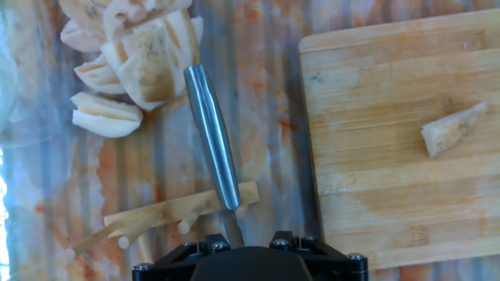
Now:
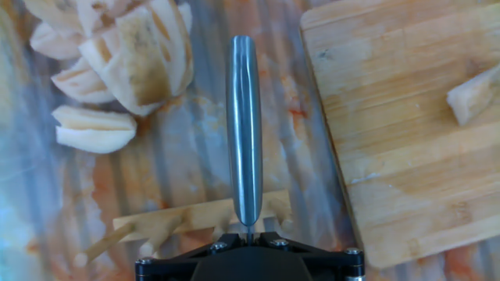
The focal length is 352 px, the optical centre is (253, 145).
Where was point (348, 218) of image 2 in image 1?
[318, 224]
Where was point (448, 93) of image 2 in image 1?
[423, 126]
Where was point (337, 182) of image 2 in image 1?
[311, 191]
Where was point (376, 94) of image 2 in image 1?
[357, 119]
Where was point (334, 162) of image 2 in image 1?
[313, 174]
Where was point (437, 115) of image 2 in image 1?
[409, 145]
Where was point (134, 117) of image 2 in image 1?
[141, 110]
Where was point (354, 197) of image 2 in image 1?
[324, 207]
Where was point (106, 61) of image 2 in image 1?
[122, 61]
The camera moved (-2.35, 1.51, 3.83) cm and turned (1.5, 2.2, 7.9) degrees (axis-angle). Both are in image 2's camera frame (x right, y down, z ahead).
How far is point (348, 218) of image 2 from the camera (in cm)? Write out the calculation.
Match in image 1: (318, 224)
Lens distortion: small
Without the rotation = (318, 224) rotated by (-1.5, -2.2, -7.9) degrees = (315, 224)
Parallax in x = 315 − 348 = -33 px
Pixels from centre = 315 − 253 = 62 px
Depth = (focal length × move right − pixels from centre × move ahead) ÷ parallax = (352 × (-2.35) − 62 × 3.83) ÷ (-33) = (-827.2 − 237.46) ÷ (-33) = -1064.66 ÷ (-33) = 32.3 cm
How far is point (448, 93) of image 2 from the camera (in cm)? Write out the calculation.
Match in image 1: (423, 126)
Lens distortion: small
Without the rotation = (423, 126) rotated by (-1.5, -2.2, -7.9) degrees = (403, 114)
Parallax in x = 403 − 448 = -45 px
Pixels from centre = 403 − 253 = 150 px
Depth = (focal length × move right − pixels from centre × move ahead) ÷ parallax = (352 × (-2.35) − 150 × 3.83) ÷ (-45) = (-827.2 − 574.5) ÷ (-45) = -1401.7 ÷ (-45) = 31.1 cm
